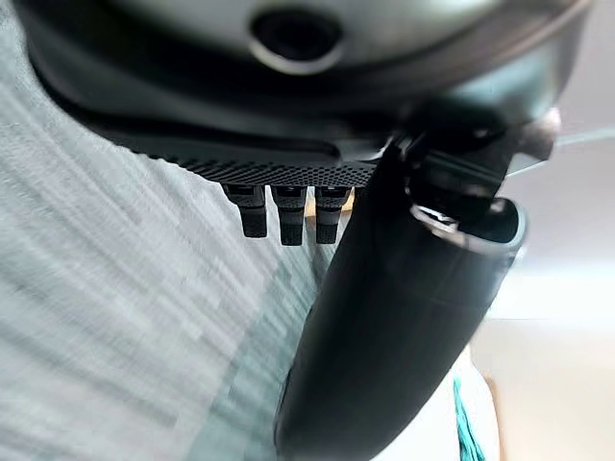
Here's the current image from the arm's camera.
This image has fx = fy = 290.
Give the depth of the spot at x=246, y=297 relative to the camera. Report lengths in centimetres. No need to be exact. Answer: 111
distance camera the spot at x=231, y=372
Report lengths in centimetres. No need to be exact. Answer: 99
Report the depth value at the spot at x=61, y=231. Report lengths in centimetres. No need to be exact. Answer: 60
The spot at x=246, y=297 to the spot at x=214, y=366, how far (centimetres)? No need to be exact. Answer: 26
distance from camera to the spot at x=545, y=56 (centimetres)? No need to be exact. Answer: 4
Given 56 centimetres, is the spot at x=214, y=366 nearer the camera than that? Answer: no
